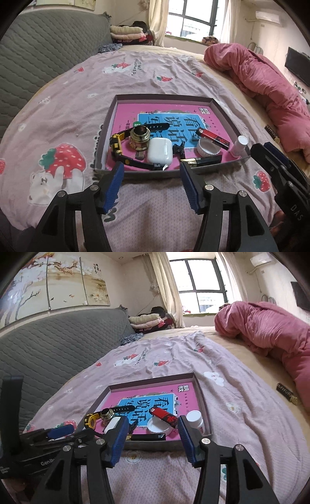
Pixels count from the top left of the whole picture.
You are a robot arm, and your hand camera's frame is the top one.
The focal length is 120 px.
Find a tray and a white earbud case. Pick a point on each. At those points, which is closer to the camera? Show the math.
Tray: pixel (106, 139), depth ≈ 22.3 cm
White earbud case: pixel (159, 150), depth ≈ 20.2 cm
Compare the depths: 20.2 < 22.3
Closer to the camera: white earbud case
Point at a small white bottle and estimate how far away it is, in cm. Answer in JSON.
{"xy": [239, 146], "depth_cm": 19.5}
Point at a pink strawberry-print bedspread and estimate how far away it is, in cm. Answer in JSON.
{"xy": [64, 108], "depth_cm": 28.7}
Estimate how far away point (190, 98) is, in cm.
34.1
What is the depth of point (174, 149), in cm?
21.4
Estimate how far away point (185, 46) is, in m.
2.271
